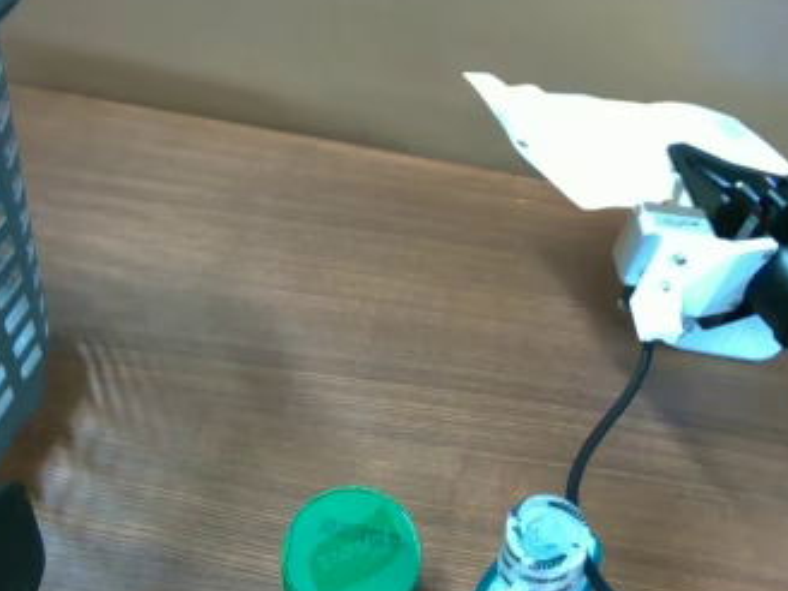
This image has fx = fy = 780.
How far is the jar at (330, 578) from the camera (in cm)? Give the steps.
Actual span ≈ 6.1 cm
Edge pixels: (282, 578), (416, 578)
Apparent span = 416 − 282 = 134 px
Distance from the camera = focal length × actual span ÷ apparent span = 780 × 6.1 ÷ 134 = 35.5 cm
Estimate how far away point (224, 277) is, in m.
0.58
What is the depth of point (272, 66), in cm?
66.6
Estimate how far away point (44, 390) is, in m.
0.49
